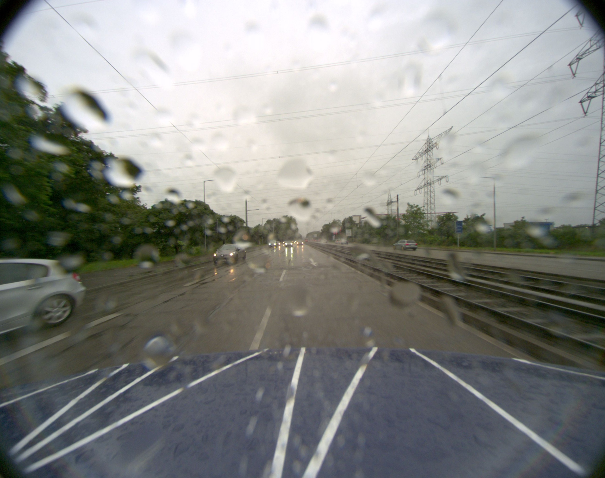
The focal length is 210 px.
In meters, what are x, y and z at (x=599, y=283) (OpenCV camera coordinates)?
(10.38, 1.49, 7.47)

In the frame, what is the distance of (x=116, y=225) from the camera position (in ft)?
60.5

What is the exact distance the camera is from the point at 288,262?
50.4 ft

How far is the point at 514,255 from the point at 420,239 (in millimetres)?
22730

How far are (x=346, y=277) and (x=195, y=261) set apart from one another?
1326cm

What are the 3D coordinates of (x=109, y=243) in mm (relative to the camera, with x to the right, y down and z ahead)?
(-19061, 168, 20870)

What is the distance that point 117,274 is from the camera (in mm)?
11028

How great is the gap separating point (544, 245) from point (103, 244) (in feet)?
155

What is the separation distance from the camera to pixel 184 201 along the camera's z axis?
20199mm

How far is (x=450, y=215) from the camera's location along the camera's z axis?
34.8 m

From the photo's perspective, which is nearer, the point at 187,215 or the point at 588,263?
the point at 588,263

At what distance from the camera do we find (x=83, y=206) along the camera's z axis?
16.7 metres

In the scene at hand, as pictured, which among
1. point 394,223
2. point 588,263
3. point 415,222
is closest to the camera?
point 588,263

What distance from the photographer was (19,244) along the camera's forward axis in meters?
14.7

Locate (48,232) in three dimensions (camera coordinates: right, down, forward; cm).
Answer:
(-1529, -55, 1274)

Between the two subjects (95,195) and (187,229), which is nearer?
(95,195)

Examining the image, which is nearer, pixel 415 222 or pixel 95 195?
pixel 95 195

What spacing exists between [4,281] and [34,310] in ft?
5.24

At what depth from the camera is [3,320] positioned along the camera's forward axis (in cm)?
350

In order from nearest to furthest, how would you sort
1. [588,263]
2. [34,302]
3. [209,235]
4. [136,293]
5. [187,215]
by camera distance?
[34,302] < [136,293] < [588,263] < [187,215] < [209,235]

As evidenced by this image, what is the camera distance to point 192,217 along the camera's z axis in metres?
20.9

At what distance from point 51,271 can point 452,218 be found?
42183 millimetres

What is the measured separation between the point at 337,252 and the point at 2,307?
25969 millimetres
